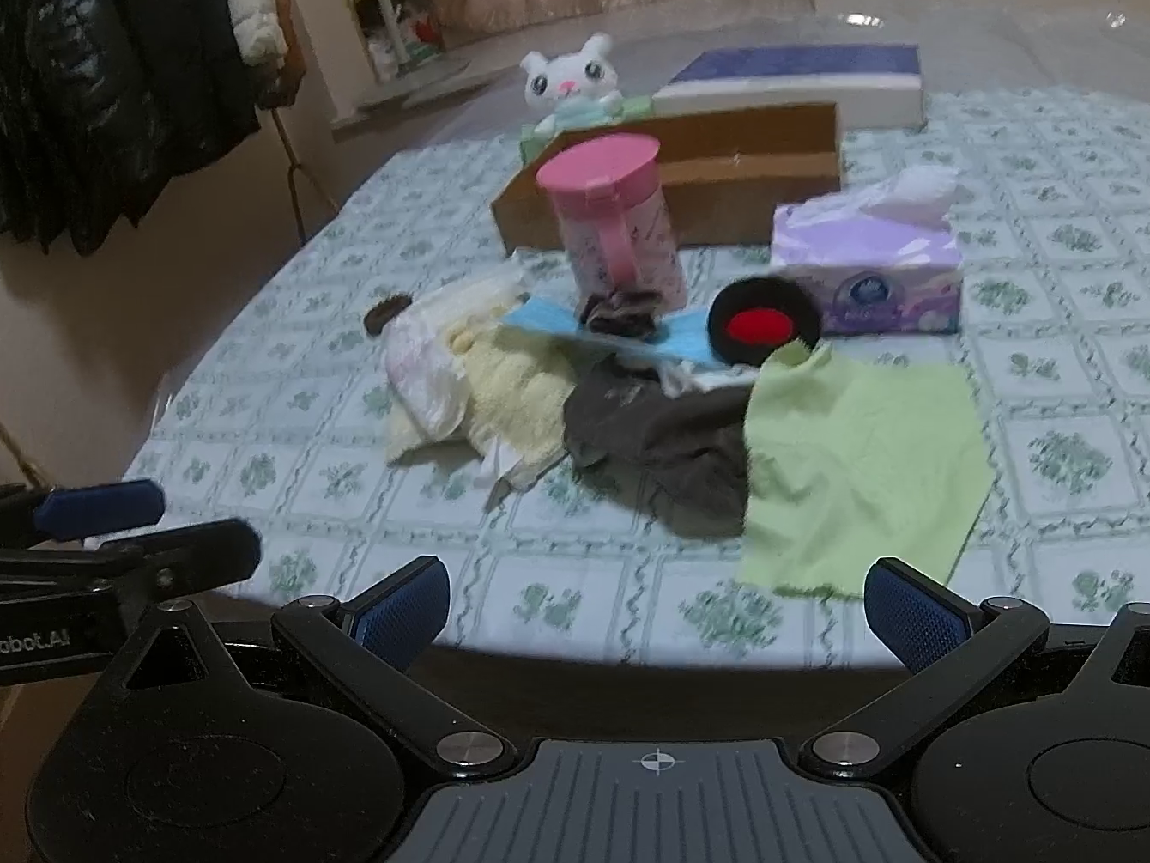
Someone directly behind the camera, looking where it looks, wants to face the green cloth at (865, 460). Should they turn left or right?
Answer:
right
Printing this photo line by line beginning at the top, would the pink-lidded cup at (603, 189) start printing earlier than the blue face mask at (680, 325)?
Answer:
yes
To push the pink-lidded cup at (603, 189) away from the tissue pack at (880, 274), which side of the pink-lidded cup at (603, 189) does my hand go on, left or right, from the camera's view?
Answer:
right
